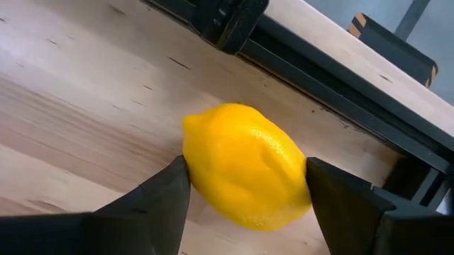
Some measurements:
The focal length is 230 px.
If tape were laid horizontally from the left edge of the picture, which would it reach only using more tape, the black frame rail near column 333, row 84 or the yellow lemon near column 244, row 164?
Answer:
the black frame rail
If the items were listed from top to bottom as they appear in the image, would the yellow lemon near column 244, row 164 come after the black frame rail near column 333, row 84?
Answer:
yes
Someone meant to say 'the left one' of the yellow lemon near column 244, row 164 and the black frame rail near column 333, row 84, as the camera sees them, but said 'the right one' by mistake. Which did they intend, the black frame rail near column 333, row 84 or the yellow lemon near column 244, row 164?
Answer:
the yellow lemon
